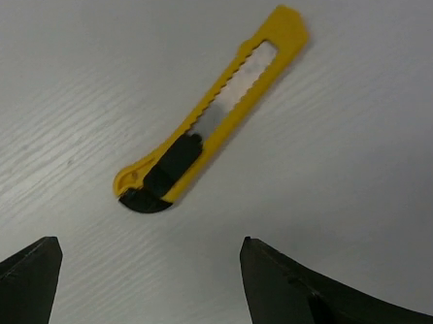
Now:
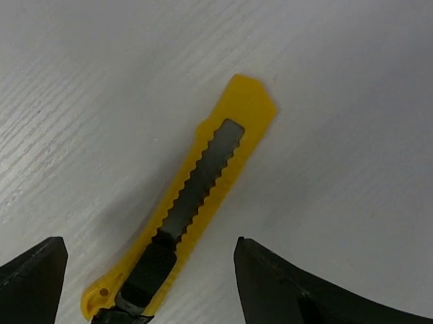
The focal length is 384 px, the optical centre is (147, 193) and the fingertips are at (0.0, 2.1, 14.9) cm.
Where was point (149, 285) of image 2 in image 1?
[175, 172]
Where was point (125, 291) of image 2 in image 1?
[154, 173]
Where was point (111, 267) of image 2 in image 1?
[146, 153]
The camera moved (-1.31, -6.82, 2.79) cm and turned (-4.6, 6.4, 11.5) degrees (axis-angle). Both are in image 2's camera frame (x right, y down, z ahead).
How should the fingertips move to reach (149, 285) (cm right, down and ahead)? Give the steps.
Same point in image 1: (175, 172)
Lens distortion: small
Without the rotation = (175, 172) rotated by (4.6, -6.4, -11.5) degrees = (124, 140)
Shift in y = 140 - 285 = -145 px
Pixels from centre = 140 - 193 = -53 px
Depth = (focal length * move down - pixels from centre * move ahead) / shift = (384 * (-6.82) - (-53) * 2.79) / (-145) = (-2618.88 - (-147.87)) / (-145) = -2471.01 / (-145) = 17.0 cm
Right of the camera = (x - centre x) * depth / focal length = (149 - 147) * 17.0 / 384 = 0.1 cm
Down from the camera = (y - centre y) * depth / focal length = (285 - 193) * 17.0 / 384 = 4.1 cm
Offset = (right, down, depth) - fingertips = (0.1, 4.1, 17.0) - (0.0, 2.1, 14.9) = (0.1, 2.0, 2.1) cm
Between the fingers? no
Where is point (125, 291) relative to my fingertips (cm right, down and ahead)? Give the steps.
Same point in image 1: (154, 173)
Lens distortion: small
Without the rotation = (154, 173) rotated by (4.6, -6.4, -11.5) degrees = (104, 145)
Shift in y = 145 - 291 = -146 px
Pixels from centre = 145 - 193 = -48 px
Depth = (focal length * move down - pixels from centre * move ahead) / shift = (384 * (-6.82) - (-48) * 2.79) / (-146) = (-2618.88 - (-133.92)) / (-146) = -2484.96 / (-146) = 17.0 cm
Right of the camera = (x - centre x) * depth / focal length = (125 - 147) * 17.0 / 384 = -1.0 cm
Down from the camera = (y - centre y) * depth / focal length = (291 - 193) * 17.0 / 384 = 4.3 cm
Offset = (right, down, depth) - fingertips = (-1.0, 4.3, 17.0) - (0.0, 2.1, 14.9) = (-1.0, 2.2, 2.1) cm
Between the fingers? no
